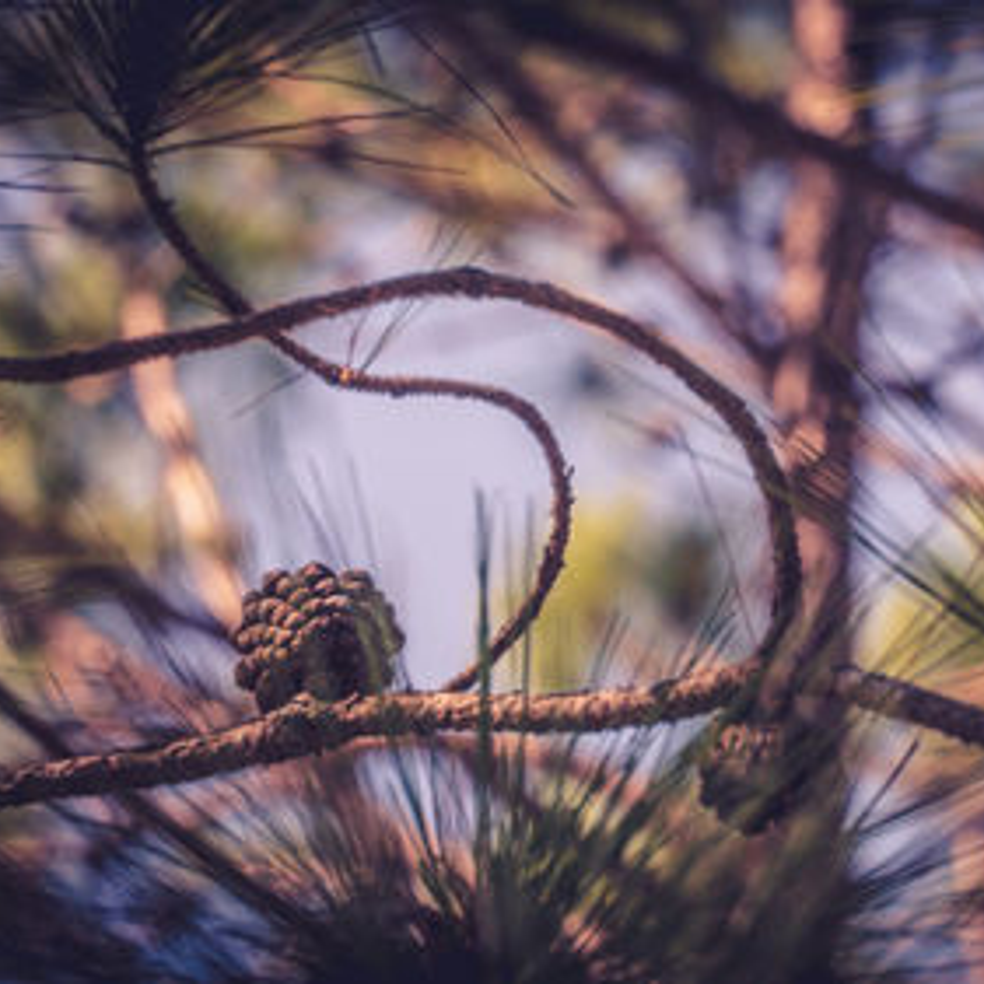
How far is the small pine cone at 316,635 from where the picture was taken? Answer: ~433 mm
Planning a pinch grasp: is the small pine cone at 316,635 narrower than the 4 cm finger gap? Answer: no
